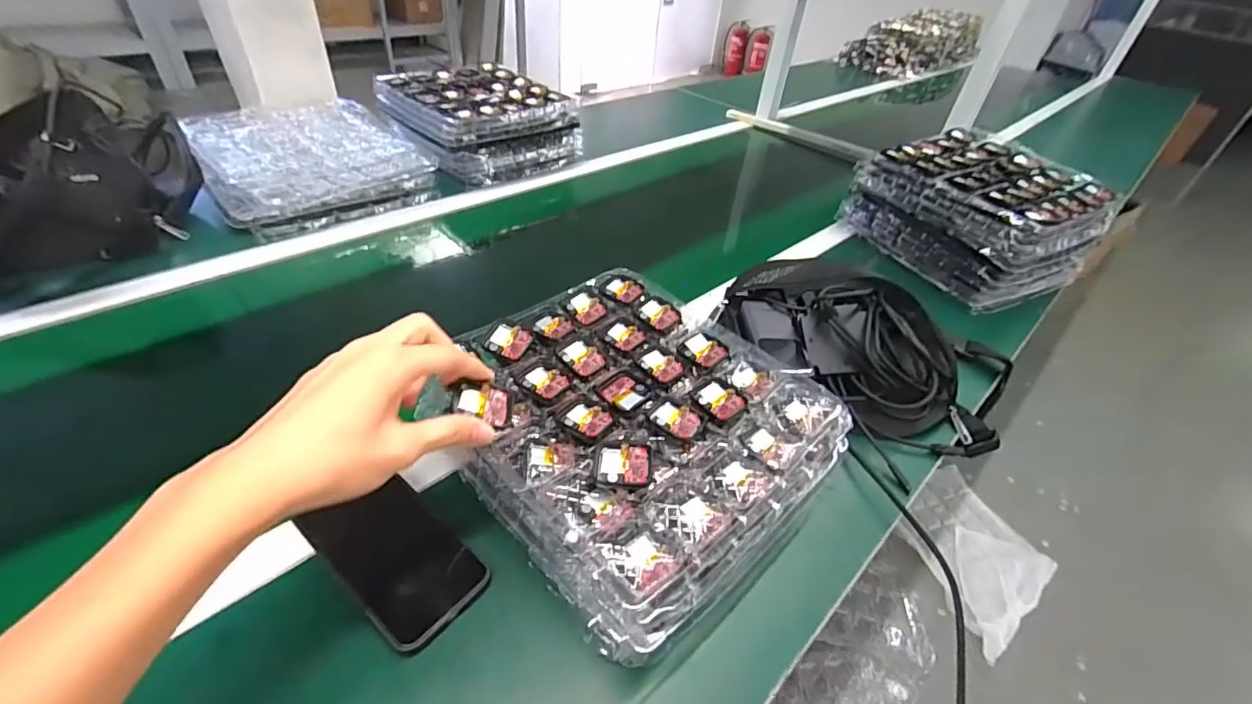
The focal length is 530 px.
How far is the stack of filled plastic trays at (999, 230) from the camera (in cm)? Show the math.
Edge pixels: (880, 150), (1076, 277)
Actual size ≈ 38.1 cm
Apparent size = √((1076 − 880)² + (277 − 150)²) = 234 px
Distance = focal length × actual size / apparent size = 530 × 38.1 / 234 = 86.3 cm
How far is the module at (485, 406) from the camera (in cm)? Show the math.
Edge pixels: (454, 397), (510, 421)
Actual size ≈ 4.4 cm
Apparent size = √((510 − 454)² + (421 − 397)²) = 61 px
Distance = focal length × actual size / apparent size = 530 × 4.4 / 61 = 38.2 cm
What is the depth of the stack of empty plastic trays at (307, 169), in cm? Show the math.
Edge pixels: (205, 188), (425, 155)
Actual size ≈ 35.8 cm
Apparent size = √((425 − 205)² + (188 − 155)²) = 222 px
Distance = focal length × actual size / apparent size = 530 × 35.8 / 222 = 85.5 cm
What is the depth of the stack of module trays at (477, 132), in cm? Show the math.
Edge pixels: (395, 124), (578, 103)
Actual size ≈ 34.6 cm
Apparent size = √((578 − 395)² + (124 − 103)²) = 184 px
Distance = focal length × actual size / apparent size = 530 × 34.6 / 184 = 99.7 cm
